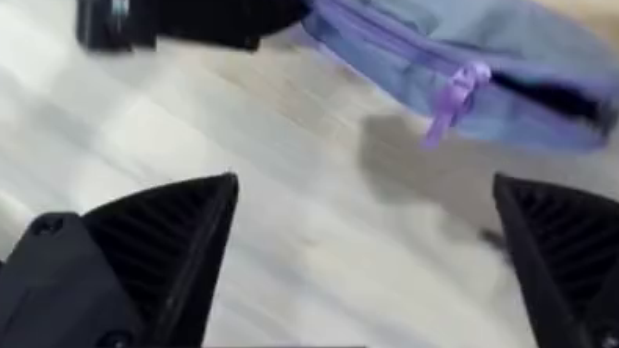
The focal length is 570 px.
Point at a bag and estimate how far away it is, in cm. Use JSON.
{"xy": [485, 60], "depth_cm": 28.0}
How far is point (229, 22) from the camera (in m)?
0.272
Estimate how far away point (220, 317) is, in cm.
45.7
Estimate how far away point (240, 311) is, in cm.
45.1
